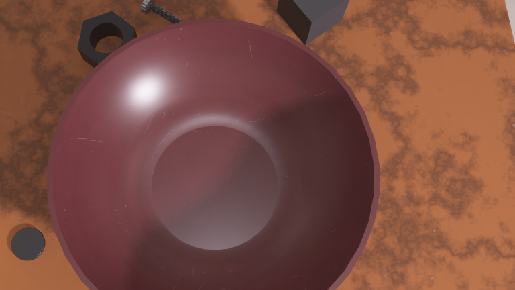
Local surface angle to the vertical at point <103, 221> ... 47 degrees
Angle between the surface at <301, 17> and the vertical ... 0 degrees
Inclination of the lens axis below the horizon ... 73 degrees
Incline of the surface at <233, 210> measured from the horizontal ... 0 degrees
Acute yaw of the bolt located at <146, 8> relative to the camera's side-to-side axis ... 31 degrees
